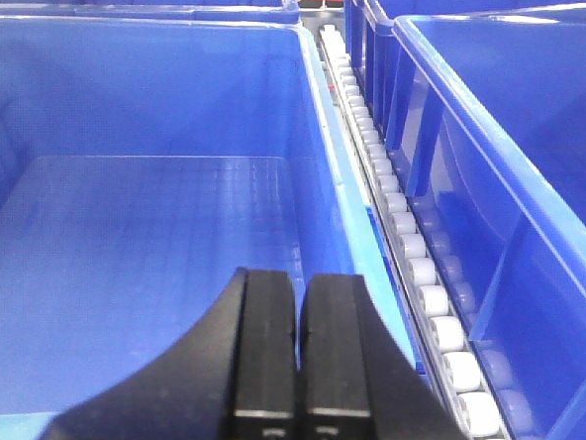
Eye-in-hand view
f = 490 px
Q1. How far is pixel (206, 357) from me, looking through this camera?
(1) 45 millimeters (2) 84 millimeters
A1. 2

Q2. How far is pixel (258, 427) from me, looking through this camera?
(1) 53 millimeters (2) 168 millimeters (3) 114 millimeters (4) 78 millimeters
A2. 4

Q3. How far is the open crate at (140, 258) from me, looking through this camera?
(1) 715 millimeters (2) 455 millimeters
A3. 2

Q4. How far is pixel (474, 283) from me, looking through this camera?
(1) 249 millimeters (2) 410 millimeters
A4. 2

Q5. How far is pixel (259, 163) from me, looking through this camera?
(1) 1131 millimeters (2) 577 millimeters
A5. 2

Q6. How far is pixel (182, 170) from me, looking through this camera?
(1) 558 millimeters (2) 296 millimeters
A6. 1

